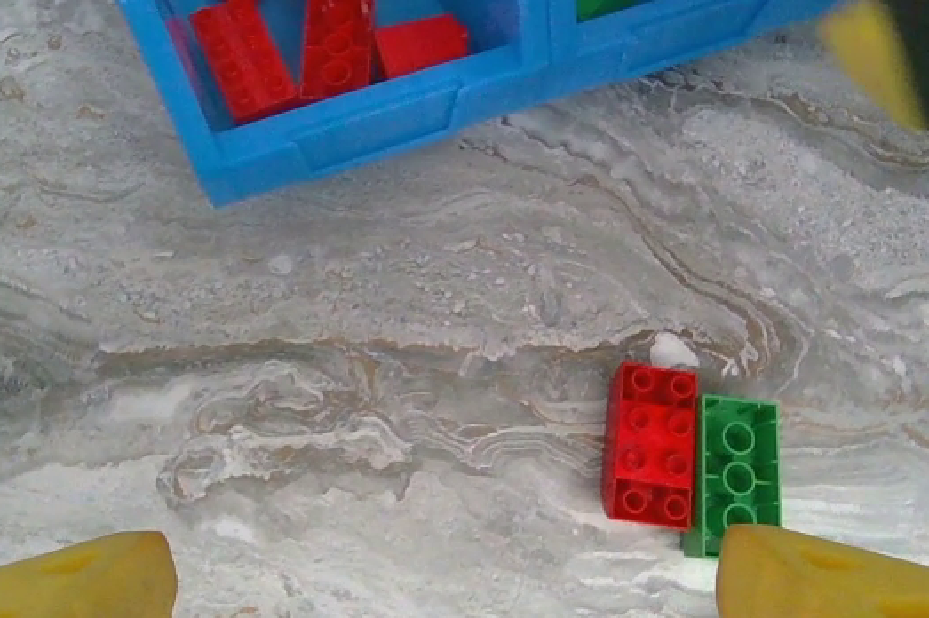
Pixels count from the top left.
**Question:** If your eyes travel up the frame, which of the red lego at <240, 52> or the green brick at <738, 430> is the final one they meet?
**Answer:** The red lego

**Question:** In a coordinate system for this image where y increases upward, would the green brick at <738, 430> get a lower y value than the red lego at <240, 52>?
**Answer:** Yes

**Question:** If you stood in front of the camera looking at it, would the green brick at <738, 430> be on your right?
**Answer:** No

**Question:** Which direction, left or right in the image, do you nudge the green brick at <738, 430> to move it farther from the red lego at <240, 52>?
**Answer:** Right

